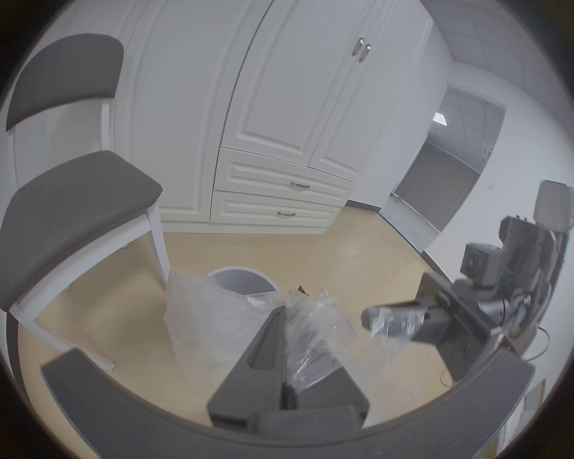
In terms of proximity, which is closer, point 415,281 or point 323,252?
point 323,252

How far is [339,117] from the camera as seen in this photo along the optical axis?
57.4 centimetres

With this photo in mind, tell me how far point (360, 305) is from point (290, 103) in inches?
39.31

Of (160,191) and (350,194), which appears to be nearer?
(160,191)

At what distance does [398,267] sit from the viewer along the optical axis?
47.69 inches

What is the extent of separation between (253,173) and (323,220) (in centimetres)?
58.2

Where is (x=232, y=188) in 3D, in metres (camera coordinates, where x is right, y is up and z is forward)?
(-0.236, 0.182, 0.632)

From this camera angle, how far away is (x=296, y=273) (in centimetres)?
76.9

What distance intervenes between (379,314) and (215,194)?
0.683 meters

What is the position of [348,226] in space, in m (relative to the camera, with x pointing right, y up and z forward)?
(0.594, 0.034, 1.439)

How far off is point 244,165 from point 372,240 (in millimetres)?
1374

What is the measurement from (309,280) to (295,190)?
0.461 m

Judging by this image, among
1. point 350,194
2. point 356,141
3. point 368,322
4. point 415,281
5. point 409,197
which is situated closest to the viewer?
point 368,322

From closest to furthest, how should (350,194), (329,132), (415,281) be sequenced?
(329,132) → (350,194) → (415,281)

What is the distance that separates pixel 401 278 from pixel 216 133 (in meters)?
1.556

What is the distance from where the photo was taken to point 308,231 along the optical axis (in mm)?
1052

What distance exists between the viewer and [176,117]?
14.50 inches

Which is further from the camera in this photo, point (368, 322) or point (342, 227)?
point (342, 227)

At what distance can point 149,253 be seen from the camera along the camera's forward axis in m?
0.531

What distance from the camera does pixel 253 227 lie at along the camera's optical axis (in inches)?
33.24

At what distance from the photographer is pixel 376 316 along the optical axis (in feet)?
0.331

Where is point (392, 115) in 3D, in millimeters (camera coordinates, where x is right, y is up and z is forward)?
(585, 640, 632)

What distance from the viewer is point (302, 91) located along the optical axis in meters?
0.457
